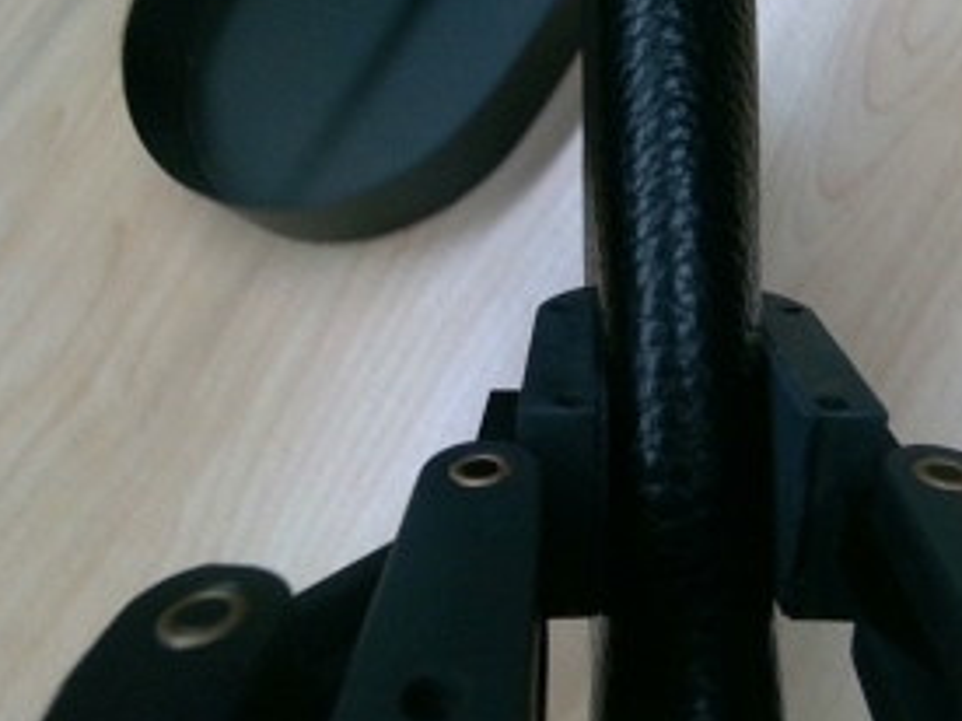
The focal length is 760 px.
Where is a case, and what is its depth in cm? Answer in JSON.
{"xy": [669, 152], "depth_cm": 9.1}
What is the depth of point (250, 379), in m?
0.25
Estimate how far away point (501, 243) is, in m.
0.24
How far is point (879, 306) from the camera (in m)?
0.21
